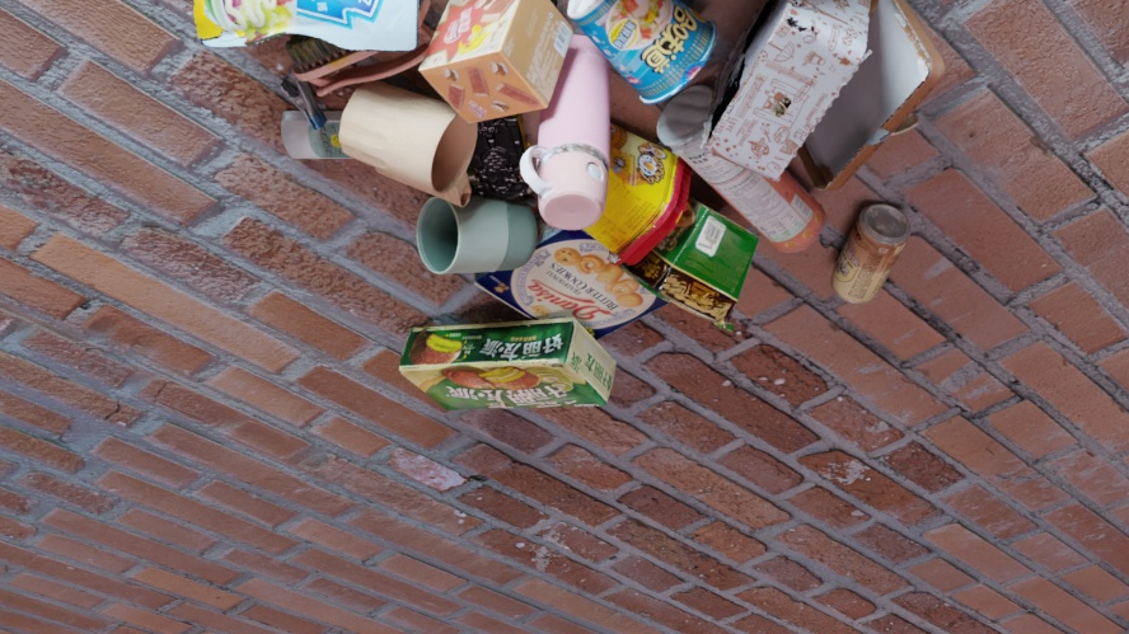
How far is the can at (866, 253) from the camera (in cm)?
129.8
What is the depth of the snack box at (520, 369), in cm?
140.4
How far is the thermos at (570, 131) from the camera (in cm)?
105.1
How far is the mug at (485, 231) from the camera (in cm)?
124.0
